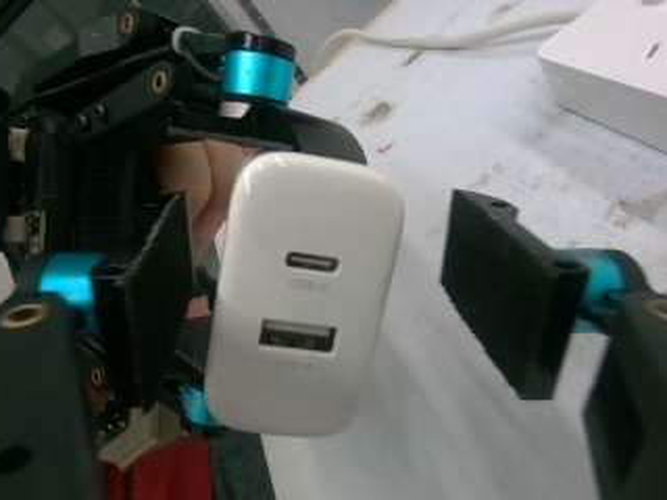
Input: From the viewpoint of someone standing in front of the camera but facing toward the lens, on which side, left or right, does the charger sit relative to the power strip?
Output: Right.
Input: With image x growing to the right, if the target is the power strip and the gripper is at the charger, is the error (target x minus gripper x) negative or positive?
Output: Positive.
Input: Discarding the one that sits lower in the picture, which of the charger or the power strip is kept?
Output: The power strip.
